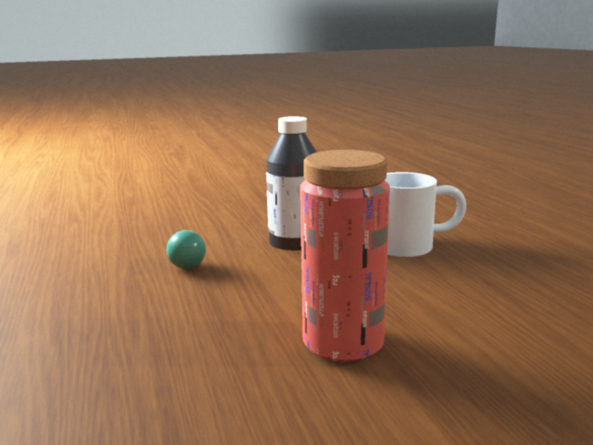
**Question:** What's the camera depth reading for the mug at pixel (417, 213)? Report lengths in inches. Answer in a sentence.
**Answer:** The distance between the lens and the mug at pixel (417, 213) is 23.3 in.

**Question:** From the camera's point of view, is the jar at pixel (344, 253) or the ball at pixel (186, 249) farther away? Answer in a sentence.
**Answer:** Between the ball at pixel (186, 249) and the jar at pixel (344, 253), the greater distance from the camera belongs to the ball.

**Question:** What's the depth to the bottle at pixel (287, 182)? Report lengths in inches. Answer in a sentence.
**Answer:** The estimated depth of the bottle at pixel (287, 182) from the camera is 23.8 in.

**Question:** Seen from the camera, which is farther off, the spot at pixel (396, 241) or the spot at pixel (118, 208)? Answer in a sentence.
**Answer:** Between the spot at pixel (396, 241) and the spot at pixel (118, 208), the greater distance from the camera belongs to the spot at pixel (118, 208).

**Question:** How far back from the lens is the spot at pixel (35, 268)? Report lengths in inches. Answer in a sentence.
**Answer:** The range from the camera to the spot at pixel (35, 268) is 23.4 in.

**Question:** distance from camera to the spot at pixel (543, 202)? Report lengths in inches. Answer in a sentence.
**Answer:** The estimated depth of the spot at pixel (543, 202) from the camera is 30.7 in.

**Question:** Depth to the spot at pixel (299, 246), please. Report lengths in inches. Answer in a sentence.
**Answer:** The camera sees the spot at pixel (299, 246) at a depth of 24.7 in.

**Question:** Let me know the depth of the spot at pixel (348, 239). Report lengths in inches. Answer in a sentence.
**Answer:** In camera coordinates, the spot at pixel (348, 239) has a depth of 15.0 in.

